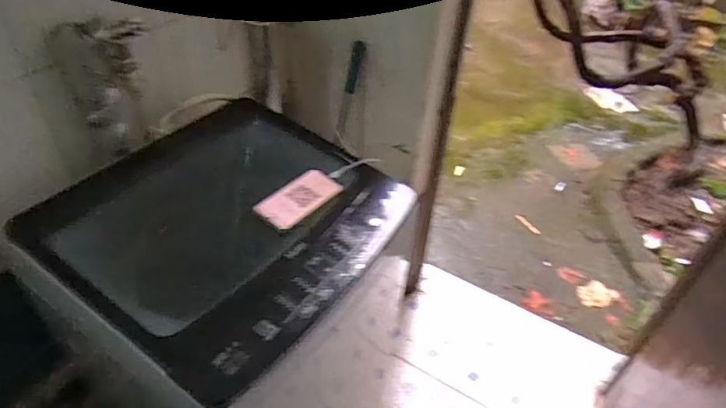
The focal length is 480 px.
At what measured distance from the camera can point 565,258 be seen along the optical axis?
2.148m

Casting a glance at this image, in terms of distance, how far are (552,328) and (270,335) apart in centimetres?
138.5

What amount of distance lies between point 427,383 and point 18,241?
49.03 inches

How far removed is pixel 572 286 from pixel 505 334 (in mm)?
464

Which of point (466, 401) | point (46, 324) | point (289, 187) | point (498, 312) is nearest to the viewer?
point (289, 187)

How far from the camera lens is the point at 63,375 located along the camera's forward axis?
1.121 metres

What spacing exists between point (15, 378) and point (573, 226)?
2161 mm

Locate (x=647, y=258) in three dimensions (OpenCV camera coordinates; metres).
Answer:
(1.244, 0.237, 2.109)

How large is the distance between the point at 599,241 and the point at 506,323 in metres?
0.743

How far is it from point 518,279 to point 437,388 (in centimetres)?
70.0

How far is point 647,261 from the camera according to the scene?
209.6 cm

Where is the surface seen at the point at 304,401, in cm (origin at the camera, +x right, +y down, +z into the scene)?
(-14.5, 49.3, 120.5)

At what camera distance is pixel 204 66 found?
1.094 meters

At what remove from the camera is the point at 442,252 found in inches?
80.55

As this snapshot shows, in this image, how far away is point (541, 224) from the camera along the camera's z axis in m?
2.297

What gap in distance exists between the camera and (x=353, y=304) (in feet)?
4.210

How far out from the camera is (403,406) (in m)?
1.544

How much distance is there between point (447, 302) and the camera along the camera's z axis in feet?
6.017

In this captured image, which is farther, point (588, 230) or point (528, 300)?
point (588, 230)

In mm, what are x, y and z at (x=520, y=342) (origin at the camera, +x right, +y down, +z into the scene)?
(567, 500, 1736)

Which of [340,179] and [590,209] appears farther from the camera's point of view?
[590,209]

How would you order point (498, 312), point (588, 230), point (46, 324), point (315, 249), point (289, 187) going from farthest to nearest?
1. point (588, 230)
2. point (498, 312)
3. point (46, 324)
4. point (289, 187)
5. point (315, 249)

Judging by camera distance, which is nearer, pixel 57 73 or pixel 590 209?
pixel 57 73
